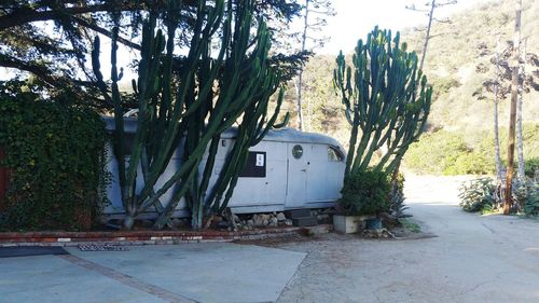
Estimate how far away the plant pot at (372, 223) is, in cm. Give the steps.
Edge pixels: (365, 223), (382, 223)
True size ≈ 40.4 cm
Size in pixels = 382 − 365 = 17 px
Focal length ≈ 480 px
Distance = focal length × true size / size in pixels = 480 × 40.4 / 17 = 1140.7 cm
